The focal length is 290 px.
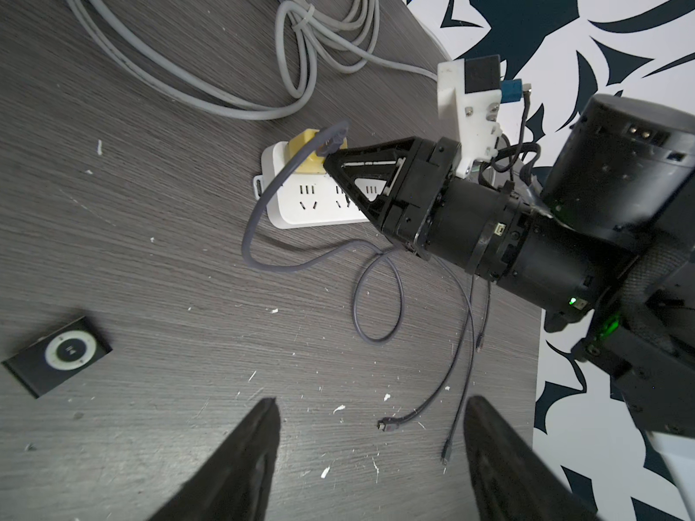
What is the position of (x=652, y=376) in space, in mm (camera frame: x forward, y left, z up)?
(137, -152, -54)

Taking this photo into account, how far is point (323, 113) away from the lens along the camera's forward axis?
0.327 metres

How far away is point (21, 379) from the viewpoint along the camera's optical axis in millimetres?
185

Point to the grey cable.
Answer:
(253, 216)

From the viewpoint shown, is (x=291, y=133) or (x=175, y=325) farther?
(x=291, y=133)

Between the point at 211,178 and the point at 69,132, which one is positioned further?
the point at 211,178

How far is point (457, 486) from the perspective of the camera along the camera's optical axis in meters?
0.473

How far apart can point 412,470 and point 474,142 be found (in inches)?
15.99

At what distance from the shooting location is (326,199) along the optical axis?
0.963 ft

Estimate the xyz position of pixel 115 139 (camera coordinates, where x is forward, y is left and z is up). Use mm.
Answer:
(218, 165, 82)

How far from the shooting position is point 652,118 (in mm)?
115

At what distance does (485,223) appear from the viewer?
7.08 inches

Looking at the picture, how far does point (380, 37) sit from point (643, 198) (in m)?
0.379

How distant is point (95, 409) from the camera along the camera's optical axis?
0.213 m

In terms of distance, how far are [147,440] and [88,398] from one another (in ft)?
0.164

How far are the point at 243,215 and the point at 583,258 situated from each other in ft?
0.855

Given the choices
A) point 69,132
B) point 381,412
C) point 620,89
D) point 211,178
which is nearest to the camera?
point 69,132

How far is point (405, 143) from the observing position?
0.656 feet
